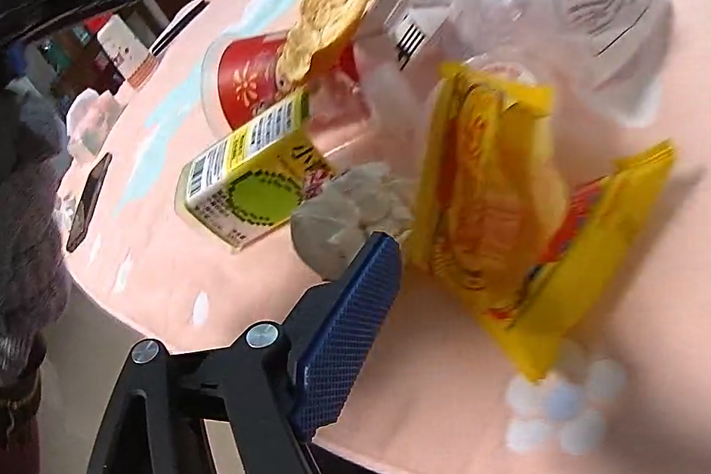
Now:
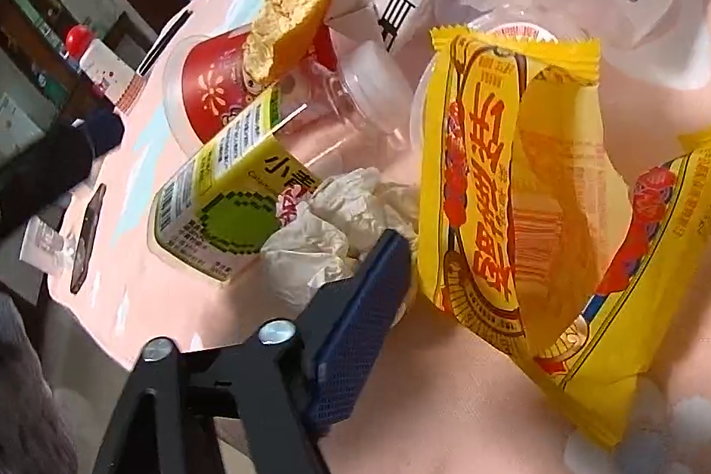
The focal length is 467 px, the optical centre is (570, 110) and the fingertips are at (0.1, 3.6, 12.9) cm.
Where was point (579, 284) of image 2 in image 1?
[525, 254]
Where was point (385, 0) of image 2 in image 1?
[403, 29]
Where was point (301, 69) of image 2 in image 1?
[327, 77]
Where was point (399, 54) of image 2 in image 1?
[410, 74]
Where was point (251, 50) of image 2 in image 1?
[287, 55]
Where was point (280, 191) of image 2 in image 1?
[304, 174]
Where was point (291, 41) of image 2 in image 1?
[324, 54]
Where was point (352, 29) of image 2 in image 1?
[373, 49]
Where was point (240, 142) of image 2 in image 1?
[272, 131]
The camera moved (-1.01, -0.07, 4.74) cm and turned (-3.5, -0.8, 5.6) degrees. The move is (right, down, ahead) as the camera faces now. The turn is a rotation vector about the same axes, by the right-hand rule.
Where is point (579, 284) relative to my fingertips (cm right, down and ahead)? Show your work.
Same point in image 1: (525, 254)
Lens distortion: small
Corrected for the turn = (525, 254) rotated by (3.5, 0.8, -5.6) degrees = (545, 227)
Disparity in y = 227 - 284 = -57 px
Pixels from centre = 227 - 110 = 117 px
Depth = (focal length × move down - pixels from centre × move ahead) / disparity = (467 × (-0.07) - 117 × 4.74) / (-57) = (-32.69 - 554.58) / (-57) = -587.27 / (-57) = 10.3 cm
Right of the camera ≈ 0.2 cm
Down from the camera ≈ 4.0 cm
Offset = (right, down, depth) - fingertips = (0.2, 4.0, 10.3) - (0.1, 3.6, 12.9) = (0.1, 0.4, -2.6) cm
Would the fingertips close on that exact spot? maybe
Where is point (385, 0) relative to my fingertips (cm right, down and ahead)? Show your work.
Same point in image 1: (403, 29)
Lens distortion: too large to triangulate
Depth ≈ 19.6 cm
Right of the camera ≈ -8.4 cm
Down from the camera ≈ -5.0 cm
Offset = (right, down, depth) - fingertips = (-8.4, -5.0, 19.6) - (0.1, 3.6, 12.9) = (-8.5, -8.6, 6.7) cm
Would the fingertips close on that exact spot? no
